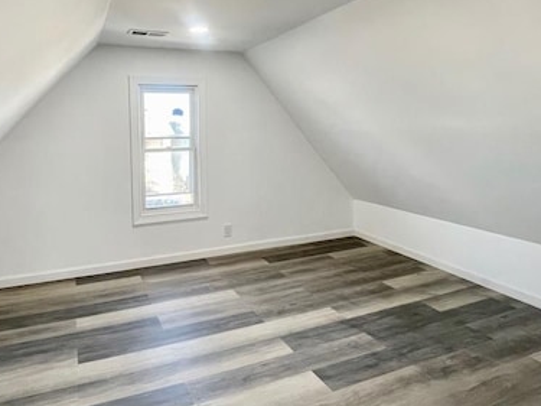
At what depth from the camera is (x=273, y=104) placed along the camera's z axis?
4.23 metres

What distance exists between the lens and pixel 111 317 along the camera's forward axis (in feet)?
9.37

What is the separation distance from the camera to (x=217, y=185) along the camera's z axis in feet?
13.3

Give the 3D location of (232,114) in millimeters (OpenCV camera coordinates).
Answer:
(-423, -952, 3992)

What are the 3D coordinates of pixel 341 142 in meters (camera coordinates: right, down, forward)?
(0.67, -0.63, 3.98)

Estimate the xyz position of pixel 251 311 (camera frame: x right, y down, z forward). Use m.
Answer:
(-0.18, 0.80, 3.06)

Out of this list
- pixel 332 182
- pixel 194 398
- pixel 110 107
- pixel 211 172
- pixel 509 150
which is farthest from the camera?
pixel 332 182

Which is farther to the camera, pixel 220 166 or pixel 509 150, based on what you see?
pixel 220 166

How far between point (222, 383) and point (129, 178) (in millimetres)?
2092

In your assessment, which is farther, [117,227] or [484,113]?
[117,227]

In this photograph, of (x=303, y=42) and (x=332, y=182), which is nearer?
(x=303, y=42)

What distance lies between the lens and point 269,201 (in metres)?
4.41

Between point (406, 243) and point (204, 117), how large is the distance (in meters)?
2.54

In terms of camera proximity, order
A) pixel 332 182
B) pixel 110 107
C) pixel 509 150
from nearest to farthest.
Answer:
pixel 509 150 < pixel 110 107 < pixel 332 182

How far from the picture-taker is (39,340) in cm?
251

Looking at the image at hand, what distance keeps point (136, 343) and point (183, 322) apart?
1.26 feet

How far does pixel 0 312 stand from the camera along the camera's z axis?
2.79 meters

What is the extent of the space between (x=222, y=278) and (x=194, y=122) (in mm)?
1572

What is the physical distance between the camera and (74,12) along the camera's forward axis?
5.16ft

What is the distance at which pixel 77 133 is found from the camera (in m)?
3.25

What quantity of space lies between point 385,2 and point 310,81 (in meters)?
1.22

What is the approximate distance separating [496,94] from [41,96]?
313 centimetres

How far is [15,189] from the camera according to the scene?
307 cm
